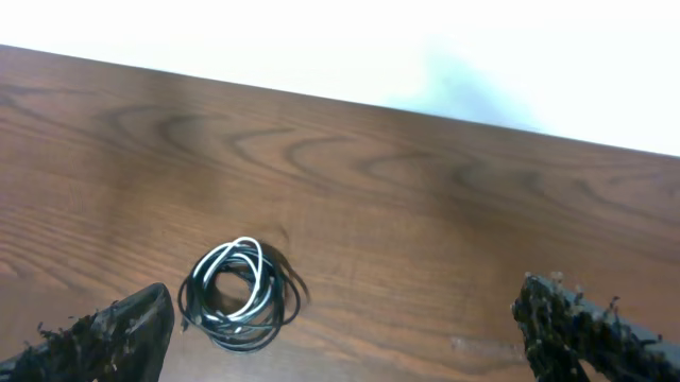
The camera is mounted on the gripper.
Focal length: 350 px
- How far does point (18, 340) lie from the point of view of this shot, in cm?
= 41.3
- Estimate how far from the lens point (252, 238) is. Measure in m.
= 0.454
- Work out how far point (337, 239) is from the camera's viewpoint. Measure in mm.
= 452
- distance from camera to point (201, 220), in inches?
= 18.4
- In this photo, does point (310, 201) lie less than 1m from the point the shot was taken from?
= Yes
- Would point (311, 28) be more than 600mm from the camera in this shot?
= No
